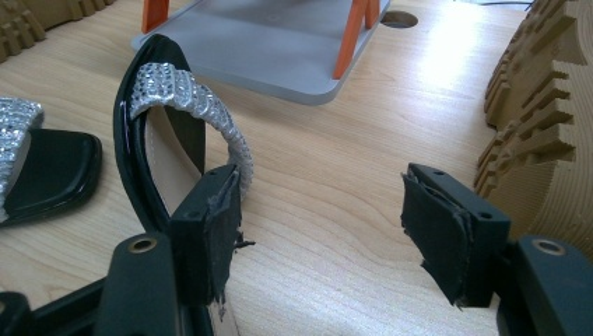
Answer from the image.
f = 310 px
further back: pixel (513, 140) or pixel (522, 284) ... pixel (513, 140)
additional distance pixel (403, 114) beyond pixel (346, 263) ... 8.5 cm
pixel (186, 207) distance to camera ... 7.2 cm
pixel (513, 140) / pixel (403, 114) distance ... 10.6 cm
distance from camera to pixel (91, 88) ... 30.2 cm
